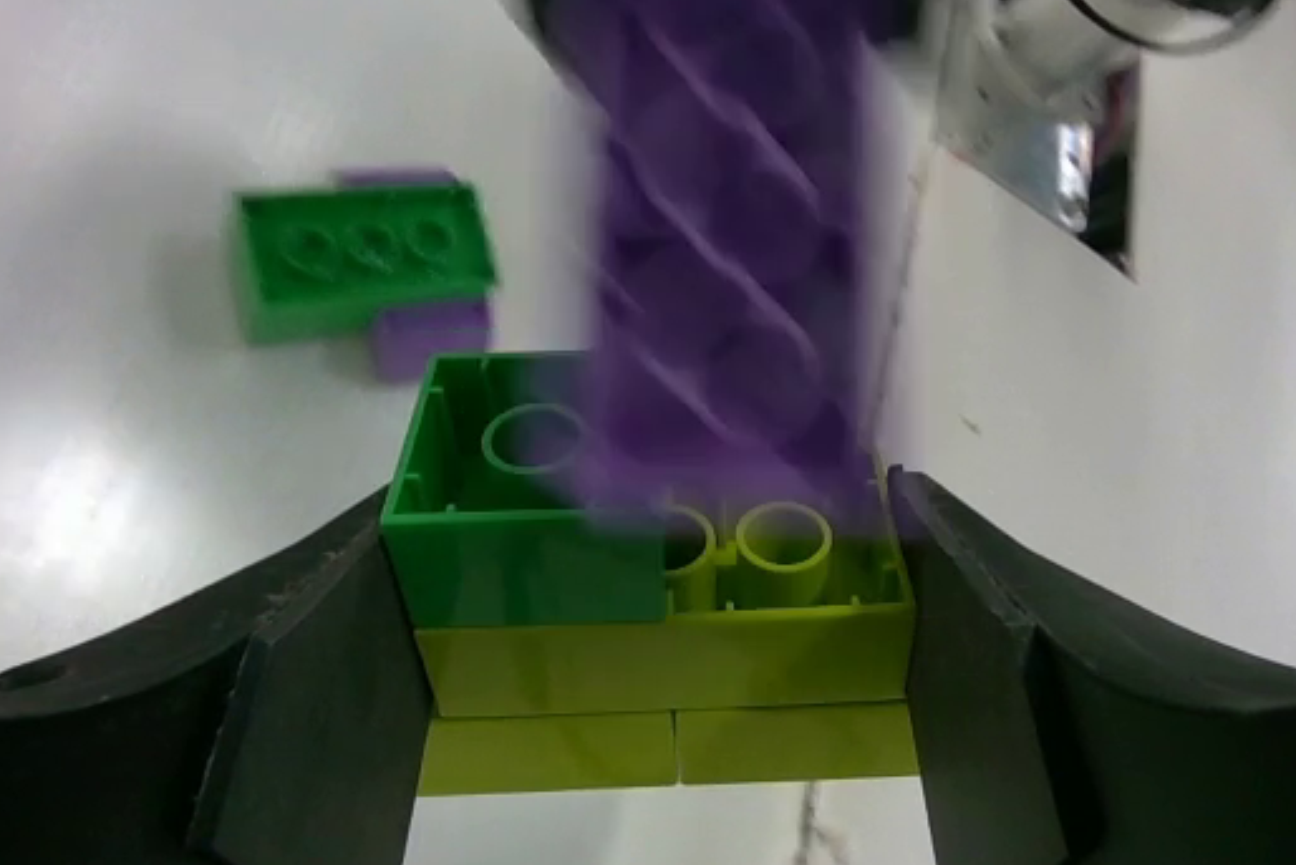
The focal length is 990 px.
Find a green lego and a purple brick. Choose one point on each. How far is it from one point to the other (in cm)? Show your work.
Green lego: at (321, 258), depth ≈ 25.3 cm
Purple brick: at (412, 334), depth ≈ 26.9 cm
Gap across the image ≈ 2.6 cm
Depth gap = 26.9 - 25.3 = 1.6 cm
Distance = √(gap across the image² + depth gap²) = √(2.6² + 1.6²) = 3.1 cm
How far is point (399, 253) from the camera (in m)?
0.264
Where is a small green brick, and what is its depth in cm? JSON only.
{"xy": [608, 750], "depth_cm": 13.7}
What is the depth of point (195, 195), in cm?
26.8
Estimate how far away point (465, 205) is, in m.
0.276
